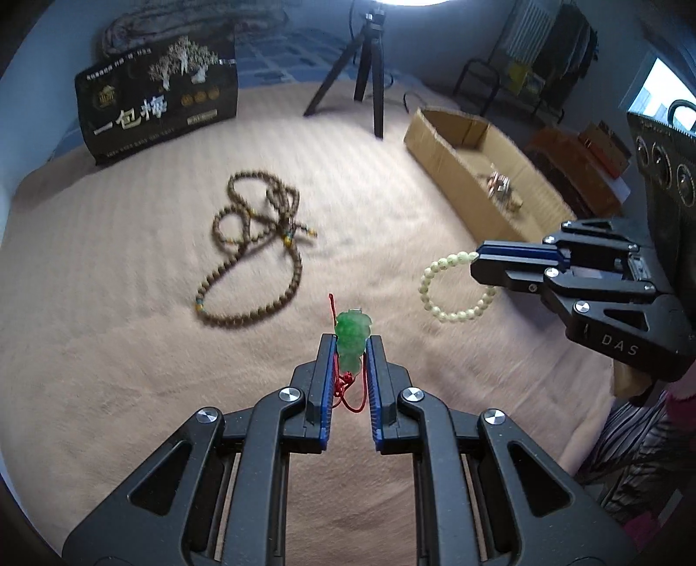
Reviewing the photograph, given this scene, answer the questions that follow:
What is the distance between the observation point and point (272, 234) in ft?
0.765

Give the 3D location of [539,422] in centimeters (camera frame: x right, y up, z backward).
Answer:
(19.1, -14.8, -18.7)

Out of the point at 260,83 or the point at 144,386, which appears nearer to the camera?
the point at 144,386

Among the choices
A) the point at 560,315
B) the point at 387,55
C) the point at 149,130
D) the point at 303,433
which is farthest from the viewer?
the point at 387,55

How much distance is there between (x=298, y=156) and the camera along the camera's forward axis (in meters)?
0.299

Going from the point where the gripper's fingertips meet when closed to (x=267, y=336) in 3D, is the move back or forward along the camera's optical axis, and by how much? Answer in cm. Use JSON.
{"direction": "forward", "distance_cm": 5.6}

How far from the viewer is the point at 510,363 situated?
0.213 m

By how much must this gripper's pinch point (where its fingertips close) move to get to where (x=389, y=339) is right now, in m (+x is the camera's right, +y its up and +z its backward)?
(0.033, -0.016, -0.074)

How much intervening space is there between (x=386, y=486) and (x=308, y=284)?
0.170 meters

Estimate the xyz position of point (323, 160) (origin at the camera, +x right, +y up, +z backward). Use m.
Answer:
(-0.030, 0.138, -0.302)

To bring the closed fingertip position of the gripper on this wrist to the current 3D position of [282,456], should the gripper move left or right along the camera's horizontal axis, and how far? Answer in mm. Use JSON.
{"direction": "left", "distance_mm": 17}

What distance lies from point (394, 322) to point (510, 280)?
108mm

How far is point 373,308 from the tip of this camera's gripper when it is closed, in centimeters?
8.7

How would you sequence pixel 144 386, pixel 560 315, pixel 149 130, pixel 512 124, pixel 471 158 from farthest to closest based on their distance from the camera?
pixel 512 124 > pixel 471 158 > pixel 149 130 > pixel 144 386 > pixel 560 315

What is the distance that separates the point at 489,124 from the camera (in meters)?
0.358

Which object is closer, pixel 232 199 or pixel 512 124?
pixel 232 199

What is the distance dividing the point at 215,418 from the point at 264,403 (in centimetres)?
1.6

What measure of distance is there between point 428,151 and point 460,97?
188.0 cm

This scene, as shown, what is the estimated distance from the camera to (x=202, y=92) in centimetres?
26.1

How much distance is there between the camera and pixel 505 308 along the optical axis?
245 mm

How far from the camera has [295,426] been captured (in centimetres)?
6.9

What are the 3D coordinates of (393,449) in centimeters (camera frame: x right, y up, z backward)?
(1.3, -5.1, -6.6)

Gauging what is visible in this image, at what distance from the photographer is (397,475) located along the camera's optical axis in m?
0.151

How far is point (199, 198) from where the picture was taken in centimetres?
23.8

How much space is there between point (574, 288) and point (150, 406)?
0.884 ft

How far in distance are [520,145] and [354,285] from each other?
186.9cm
